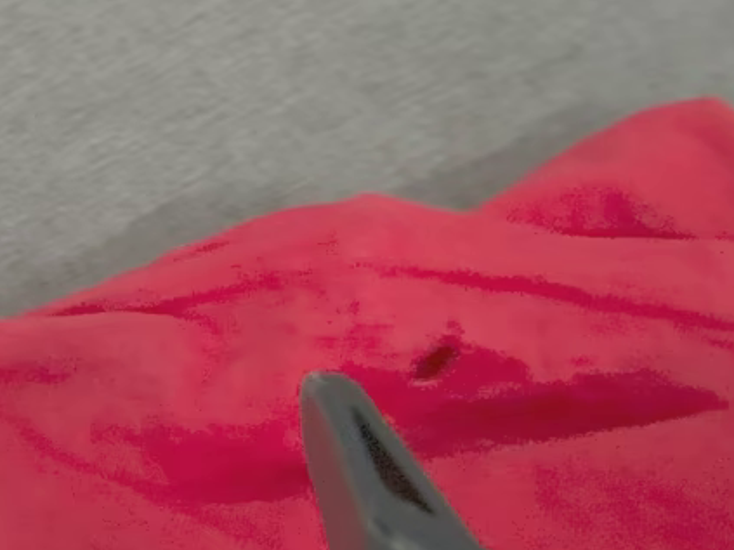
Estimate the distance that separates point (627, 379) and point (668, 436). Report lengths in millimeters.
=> 14 millimeters
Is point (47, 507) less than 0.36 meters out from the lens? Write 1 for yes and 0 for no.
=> 1
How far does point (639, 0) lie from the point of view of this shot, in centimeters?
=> 24.8 centimeters
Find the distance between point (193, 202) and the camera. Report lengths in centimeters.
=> 21.0 centimeters
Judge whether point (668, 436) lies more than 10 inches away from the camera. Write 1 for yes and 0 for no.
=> 0
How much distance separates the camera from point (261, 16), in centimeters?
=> 22.8 centimeters
